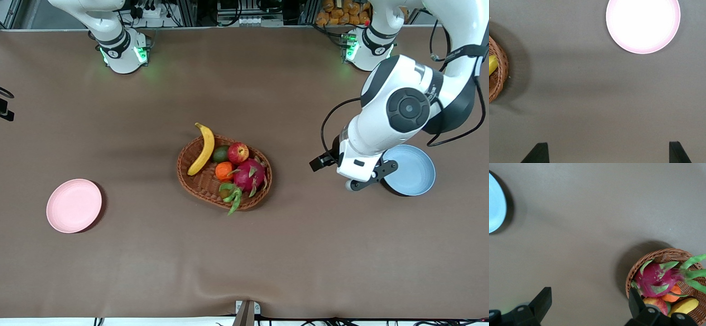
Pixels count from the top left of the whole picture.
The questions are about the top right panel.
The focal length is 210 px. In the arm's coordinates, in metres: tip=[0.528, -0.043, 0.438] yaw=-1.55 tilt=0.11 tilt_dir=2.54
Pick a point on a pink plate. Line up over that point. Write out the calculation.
Pink plate: pixel (643, 15)
Spot straight below the gripper: (627, 59)
Gap right in the picture ~ 0.045 m
Gap up in the picture ~ 0.122 m
Picture right, in the arm's axes = (cos(yaw), sin(yaw)) = (cos(-1.55), sin(-1.55)) = (0.021, -1.000)
Picture up, in the arm's axes = (-sin(yaw), cos(yaw)) = (1.000, 0.021)
Move = gap right * picture right + gap up * picture up = 0.045 * (0.021, -1.000) + 0.122 * (1.000, 0.021) = (0.123, -0.042) m
Target = tip + move = (0.528, -0.043) + (0.123, -0.042) = (0.651, -0.085) m
Distance to move = sqrt(0.123**2 + (-0.042)**2) = 0.130 m
Lined up already (within 0.02 m)? 0.130 >= 0.02, so no
